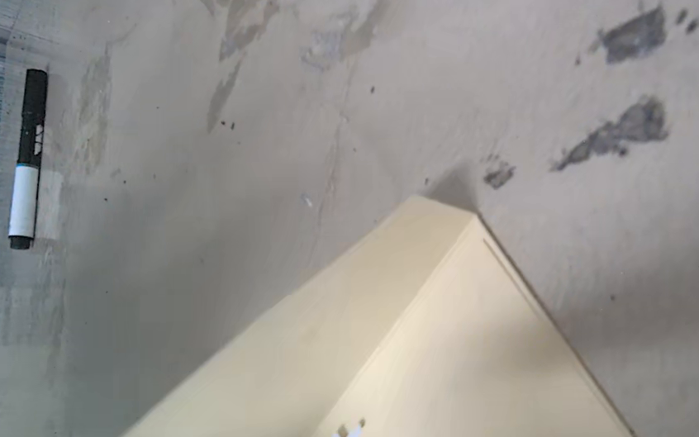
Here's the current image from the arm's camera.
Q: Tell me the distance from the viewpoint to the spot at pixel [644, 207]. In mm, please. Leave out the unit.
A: 97
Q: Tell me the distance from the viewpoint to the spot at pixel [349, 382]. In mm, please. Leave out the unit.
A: 160
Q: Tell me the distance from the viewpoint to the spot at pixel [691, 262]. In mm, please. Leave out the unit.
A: 89
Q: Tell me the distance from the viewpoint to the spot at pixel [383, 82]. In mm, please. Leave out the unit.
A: 166
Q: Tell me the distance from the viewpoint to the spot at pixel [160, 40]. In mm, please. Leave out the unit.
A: 327
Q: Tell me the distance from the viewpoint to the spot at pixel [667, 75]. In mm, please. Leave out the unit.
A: 97
